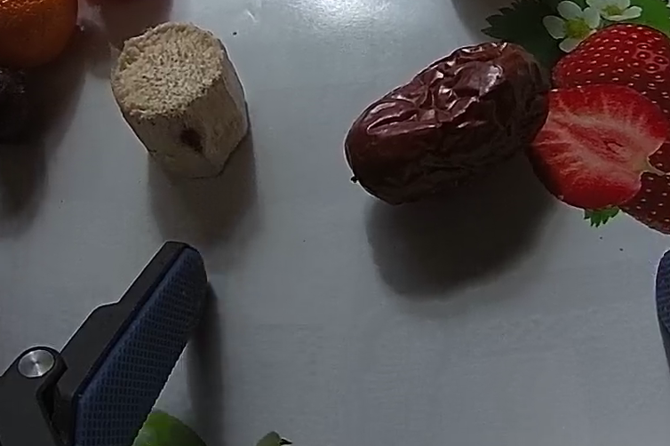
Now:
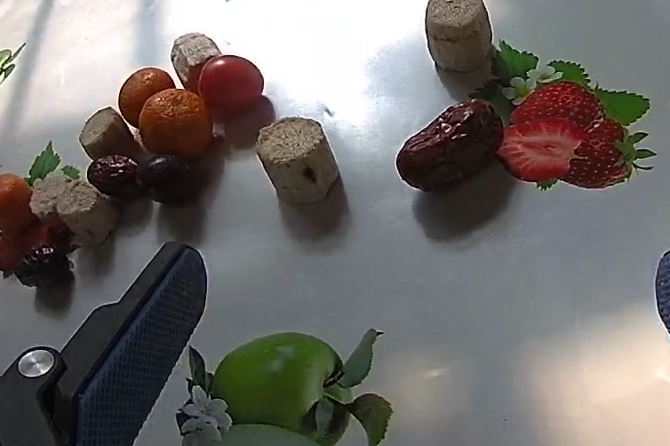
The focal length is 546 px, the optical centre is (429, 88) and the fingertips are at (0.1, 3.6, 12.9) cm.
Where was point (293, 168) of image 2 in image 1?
[160, 128]
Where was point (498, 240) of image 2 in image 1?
[509, 313]
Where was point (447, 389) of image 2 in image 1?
out of view
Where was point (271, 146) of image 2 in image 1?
[134, 78]
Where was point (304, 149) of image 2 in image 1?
[183, 96]
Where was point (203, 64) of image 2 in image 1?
out of view
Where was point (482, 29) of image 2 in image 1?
out of view
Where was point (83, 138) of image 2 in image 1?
out of view
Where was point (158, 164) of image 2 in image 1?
out of view
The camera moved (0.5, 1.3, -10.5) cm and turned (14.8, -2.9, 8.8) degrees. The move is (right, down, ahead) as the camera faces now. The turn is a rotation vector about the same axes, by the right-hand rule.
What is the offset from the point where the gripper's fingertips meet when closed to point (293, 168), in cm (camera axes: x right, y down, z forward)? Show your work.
Match in image 1: (160, 128)
Lens distortion: large, but it has little effect on this depth
Without the rotation = (160, 128) rotated by (-14.8, 2.9, -8.8) degrees = (198, 314)
Disparity in y = 314 − 168 = 146 px
Pixels from centre = 314 − 88 = 226 px
Depth = (focal length × move down − pixels from centre × move ahead) / disparity = (546 × 1.3 − 226 × (-10.5)) / 146 = (709.8 − (-2373)) / 146 = 3082.8 / 146 = 21.1 cm
Right of the camera ≈ -5.4 cm
Down from the camera ≈ 3.2 cm
Offset = (right, down, depth) − fingertips = (-5.4, 3.2, 21.1) − (0.1, 3.6, 12.9) = (-5.5, -0.4, 8.2) cm
If I closed now, would that point be between the fingertips? no
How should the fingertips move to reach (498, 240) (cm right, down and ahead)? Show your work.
Match in image 1: (509, 313)
Lens distortion: large, but it has little effect on this depth
Without the rotation = (509, 313) rotated by (-14.8, 2.9, -8.8) degrees = (604, 485)
Disparity in y = 485 − 240 = 245 px
Pixels from centre = 485 − 88 = 397 px
Depth = (focal length × move down − pixels from centre × move ahead) / disparity = (546 × 1.3 − 397 × (-10.5)) / 245 = (709.8 − (-4168.5)) / 245 = 4878.3 / 245 = 19.9 cm
Right of the camera ≈ 2.6 cm
Down from the camera ≈ 5.7 cm
Offset = (right, down, depth) − fingertips = (2.6, 5.7, 19.9) − (0.1, 3.6, 12.9) = (2.5, 2.1, 7.0) cm
If I closed now, would that point be between the fingertips? no
